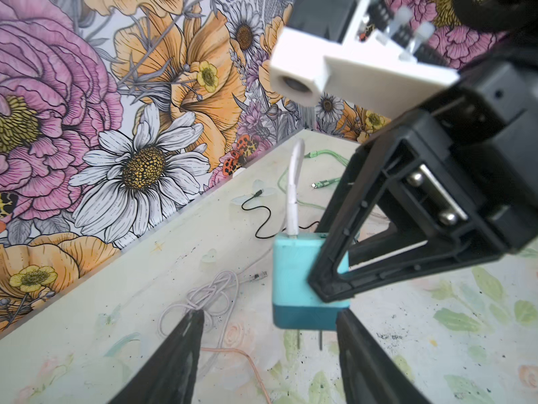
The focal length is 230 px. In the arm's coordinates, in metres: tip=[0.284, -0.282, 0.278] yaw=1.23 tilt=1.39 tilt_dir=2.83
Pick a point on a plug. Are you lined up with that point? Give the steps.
Plug: pixel (299, 276)
Where the gripper would land if it went straight down: below the picture
Offset right in the picture ~ 0.015 m
Offset up in the picture ~ 0.027 m
Picture right, in the arm's axes = (cos(yaw), sin(yaw)) = (cos(1.23), sin(1.23)) = (0.334, 0.942)
Picture up, in the arm's axes = (-sin(yaw), cos(yaw)) = (-0.942, 0.334)
Move = offset right * picture right + offset up * picture up = 0.015 * (0.334, 0.942) + 0.027 * (-0.942, 0.334) = (-0.020, 0.023) m
New position = tip + move = (0.284, -0.282) + (-0.020, 0.023) = (0.264, -0.259) m
Distance to move = sqrt((-0.020)**2 + 0.023**2) = 0.030 m
Lined up (within 0.02 m)? 0.030 >= 0.02, so no
